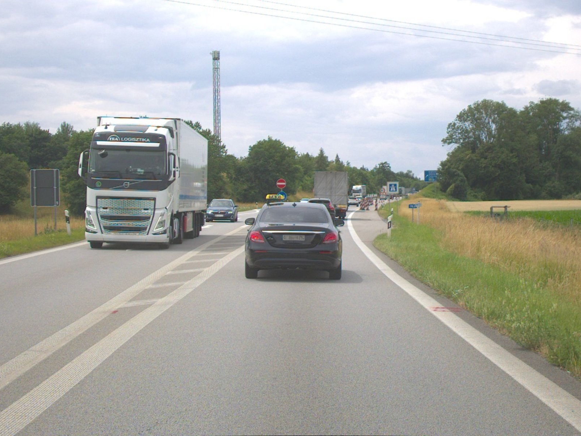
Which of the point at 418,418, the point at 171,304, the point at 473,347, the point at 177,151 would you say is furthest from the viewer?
the point at 177,151

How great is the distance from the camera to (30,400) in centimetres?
907

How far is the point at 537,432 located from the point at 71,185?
47.5 metres

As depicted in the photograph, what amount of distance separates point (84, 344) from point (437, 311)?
226 inches

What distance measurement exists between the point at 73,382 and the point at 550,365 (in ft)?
14.2

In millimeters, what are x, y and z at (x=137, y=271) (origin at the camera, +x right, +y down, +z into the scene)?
(-2991, 1046, 24264)

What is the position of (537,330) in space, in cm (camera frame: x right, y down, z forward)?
(257, 116, 1291)

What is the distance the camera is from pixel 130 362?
1142 centimetres

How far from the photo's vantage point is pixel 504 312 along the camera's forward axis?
15416mm

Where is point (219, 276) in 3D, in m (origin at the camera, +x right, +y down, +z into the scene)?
(-1.33, 1.09, 23.38)

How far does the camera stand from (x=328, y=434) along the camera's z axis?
25.9 ft

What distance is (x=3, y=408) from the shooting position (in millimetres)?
8827

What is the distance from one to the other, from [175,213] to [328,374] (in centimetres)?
2730

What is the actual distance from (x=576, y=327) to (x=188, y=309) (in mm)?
5520

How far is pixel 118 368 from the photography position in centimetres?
1080

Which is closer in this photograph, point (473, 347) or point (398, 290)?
point (473, 347)

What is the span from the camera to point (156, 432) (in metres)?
7.94

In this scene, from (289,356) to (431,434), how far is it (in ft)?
12.6

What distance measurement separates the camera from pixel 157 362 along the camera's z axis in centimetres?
1135

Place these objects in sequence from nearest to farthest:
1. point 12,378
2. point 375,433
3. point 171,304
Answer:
point 375,433
point 12,378
point 171,304

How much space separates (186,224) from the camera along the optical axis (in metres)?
38.4

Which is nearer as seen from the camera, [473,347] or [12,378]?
[12,378]

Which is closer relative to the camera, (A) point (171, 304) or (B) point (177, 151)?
(A) point (171, 304)
